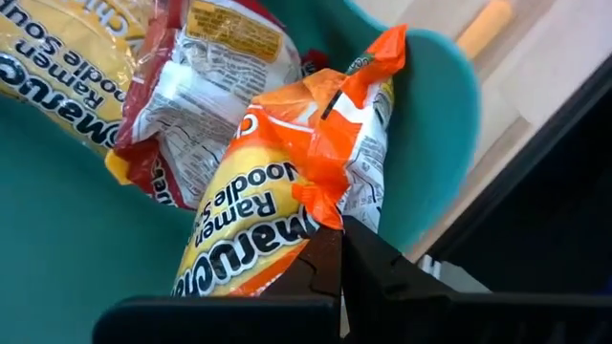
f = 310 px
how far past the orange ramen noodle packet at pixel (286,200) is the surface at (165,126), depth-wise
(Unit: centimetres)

2.4cm.

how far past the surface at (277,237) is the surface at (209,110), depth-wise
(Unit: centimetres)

2.3cm.

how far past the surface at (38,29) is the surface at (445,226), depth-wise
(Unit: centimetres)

12.8cm.

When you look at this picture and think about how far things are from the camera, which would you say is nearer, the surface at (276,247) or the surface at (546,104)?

The surface at (276,247).

